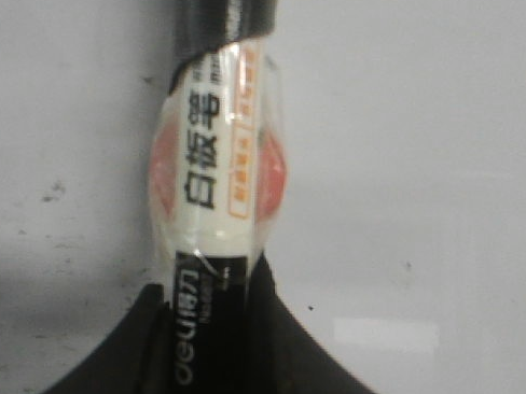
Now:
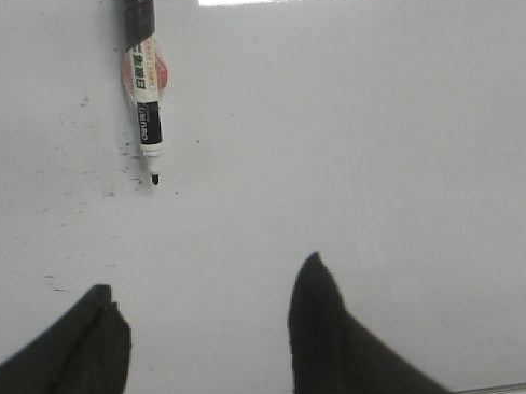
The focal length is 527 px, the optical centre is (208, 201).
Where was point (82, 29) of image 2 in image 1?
[65, 15]
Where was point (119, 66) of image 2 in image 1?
[148, 120]
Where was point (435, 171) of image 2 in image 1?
out of view
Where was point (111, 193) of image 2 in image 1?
hidden
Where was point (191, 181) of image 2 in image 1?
hidden
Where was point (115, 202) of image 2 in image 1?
out of view
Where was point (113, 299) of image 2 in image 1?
out of view
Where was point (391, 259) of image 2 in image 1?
out of view
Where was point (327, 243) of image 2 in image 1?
out of view
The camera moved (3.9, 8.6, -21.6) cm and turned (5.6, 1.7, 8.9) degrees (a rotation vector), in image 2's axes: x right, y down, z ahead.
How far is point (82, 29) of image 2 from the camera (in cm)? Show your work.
Match in image 1: (65, 15)
Lens distortion: small
With the camera's turn undone = (65, 15) rotated by (-5.6, -1.7, -8.9) degrees = (29, 94)
Parallax in y = 94 - 29 = 65 px
Pixels from centre = 94 - 201 = -107 px
Depth = (focal length * move down - pixels from centre * move ahead) / parallax = (527 * 8.6 - (-107) * (-21.6)) / 65 = (4532.2 - 2311.2) / 65 = 2221 / 65 = 34.2 cm
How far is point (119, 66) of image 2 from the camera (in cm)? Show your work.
Match in image 1: (148, 120)
Lens distortion: small
With the camera's turn undone = (148, 120) rotated by (-5.6, -1.7, -8.9) degrees = (125, 183)
Parallax in y = 183 - 66 = 117 px
Pixels from centre = 183 - 201 = -18 px
Depth = (focal length * move down - pixels from centre * move ahead) / parallax = (527 * 8.6 - (-18) * (-21.6)) / 117 = (4532.2 - 388.8) / 117 = 4143.4 / 117 = 35.4 cm
